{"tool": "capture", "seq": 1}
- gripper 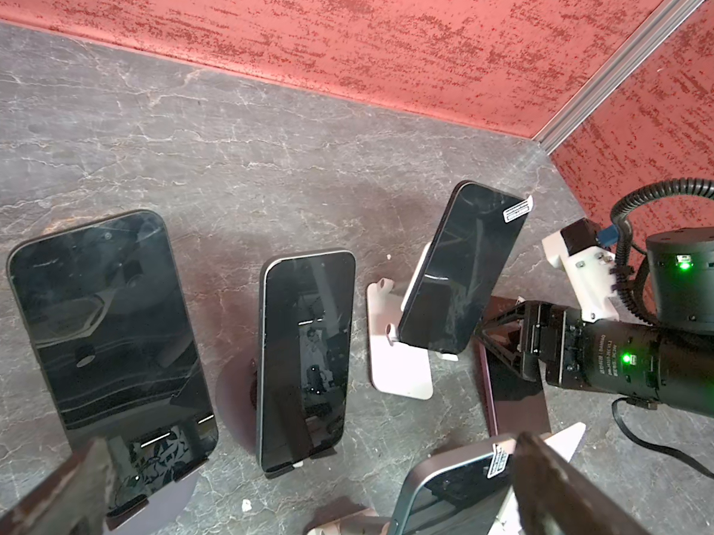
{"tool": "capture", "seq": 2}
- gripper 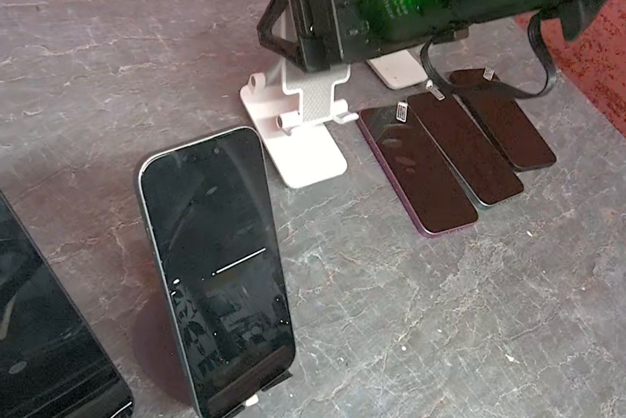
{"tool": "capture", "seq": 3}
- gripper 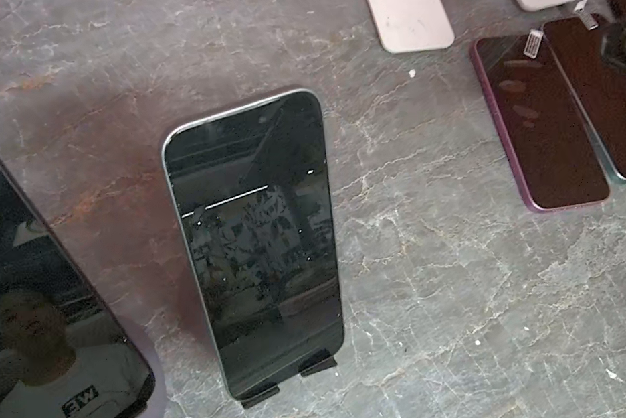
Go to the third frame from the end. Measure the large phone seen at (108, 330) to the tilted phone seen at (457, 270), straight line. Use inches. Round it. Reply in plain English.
The Euclidean distance from the large phone seen at (108, 330) to the tilted phone seen at (457, 270) measures 11 inches.
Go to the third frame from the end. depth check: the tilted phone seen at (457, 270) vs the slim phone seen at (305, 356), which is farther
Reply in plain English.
As for the tilted phone seen at (457, 270) and the slim phone seen at (305, 356), the farther away is the tilted phone.
